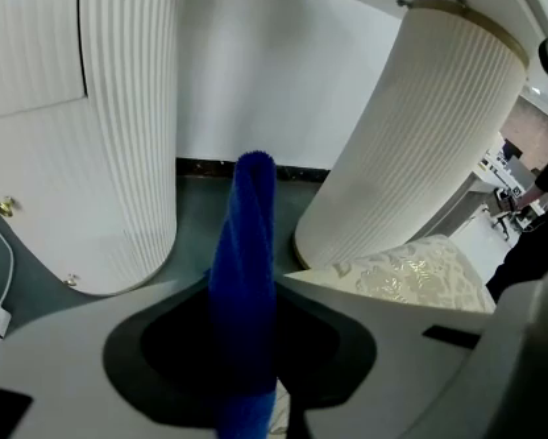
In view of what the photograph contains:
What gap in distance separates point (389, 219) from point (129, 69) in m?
0.541

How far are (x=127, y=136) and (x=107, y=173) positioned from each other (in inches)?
2.15

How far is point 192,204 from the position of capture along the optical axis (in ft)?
2.222

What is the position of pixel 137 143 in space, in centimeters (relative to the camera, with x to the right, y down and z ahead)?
(-17.6, -9.5, 20.7)

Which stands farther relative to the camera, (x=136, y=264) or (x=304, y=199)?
(x=304, y=199)

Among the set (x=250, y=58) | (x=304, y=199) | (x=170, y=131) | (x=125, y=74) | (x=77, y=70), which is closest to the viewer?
(x=77, y=70)

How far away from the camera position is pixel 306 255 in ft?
2.125

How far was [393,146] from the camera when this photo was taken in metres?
0.355

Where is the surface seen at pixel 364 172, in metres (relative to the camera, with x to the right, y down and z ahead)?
(0.200, -0.097, 0.421)

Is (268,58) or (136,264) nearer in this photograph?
(136,264)

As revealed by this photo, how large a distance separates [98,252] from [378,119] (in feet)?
1.941

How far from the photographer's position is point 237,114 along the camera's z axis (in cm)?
60.8

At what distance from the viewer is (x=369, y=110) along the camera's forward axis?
386mm

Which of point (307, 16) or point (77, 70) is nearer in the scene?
point (77, 70)

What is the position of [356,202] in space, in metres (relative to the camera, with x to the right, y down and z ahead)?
(0.192, -0.035, 0.462)

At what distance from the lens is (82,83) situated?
99mm

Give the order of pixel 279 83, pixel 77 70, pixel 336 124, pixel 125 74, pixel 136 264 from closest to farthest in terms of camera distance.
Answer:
1. pixel 77 70
2. pixel 125 74
3. pixel 136 264
4. pixel 279 83
5. pixel 336 124

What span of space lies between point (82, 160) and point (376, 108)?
1.670 ft

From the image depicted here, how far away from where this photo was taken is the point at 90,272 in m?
0.293

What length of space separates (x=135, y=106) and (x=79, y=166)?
0.323 ft

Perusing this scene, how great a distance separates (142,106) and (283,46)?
20.55 inches

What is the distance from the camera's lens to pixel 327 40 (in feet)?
1.583

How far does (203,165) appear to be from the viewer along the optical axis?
740mm
